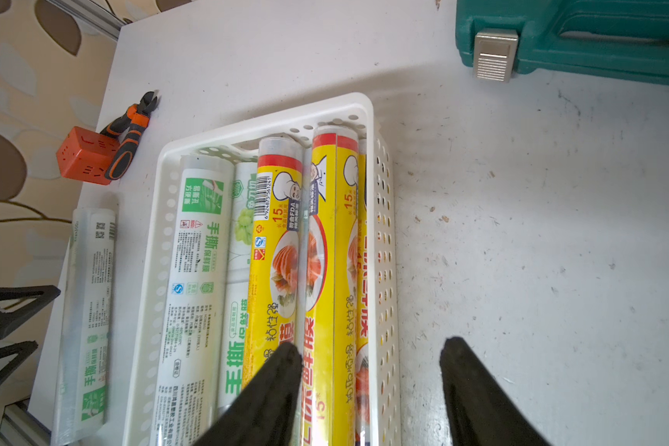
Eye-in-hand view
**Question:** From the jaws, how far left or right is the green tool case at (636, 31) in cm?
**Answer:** right by 19.1

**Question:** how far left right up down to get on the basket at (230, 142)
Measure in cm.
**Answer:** left by 13.5, up by 2.9

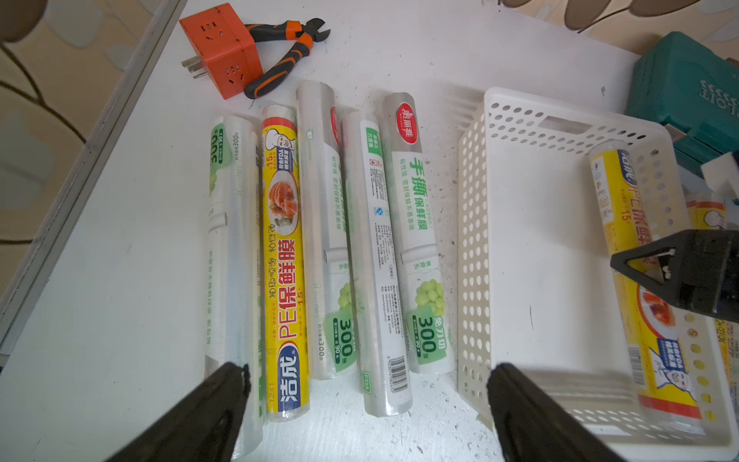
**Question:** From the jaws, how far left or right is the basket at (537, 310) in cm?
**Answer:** right by 21.6

